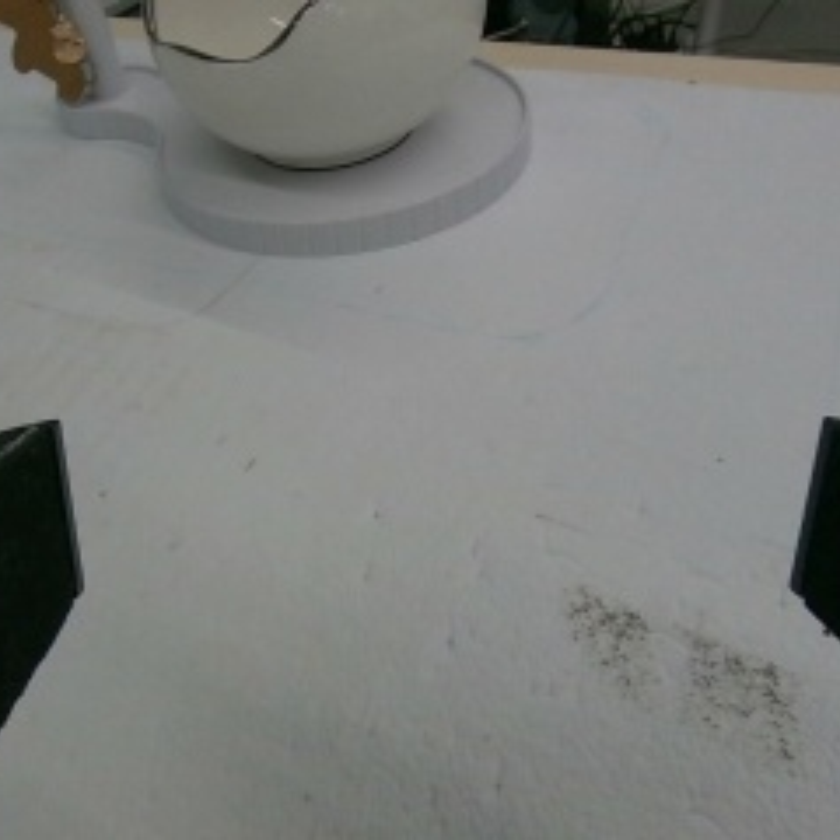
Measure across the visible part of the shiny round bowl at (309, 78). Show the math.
Physical span ≈ 10.6 cm
Edges: (169, 84), (449, 84)
Apparent span = 449 − 169 = 280 px
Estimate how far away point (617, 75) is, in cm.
37.1
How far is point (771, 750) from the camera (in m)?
0.155
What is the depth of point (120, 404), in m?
0.251
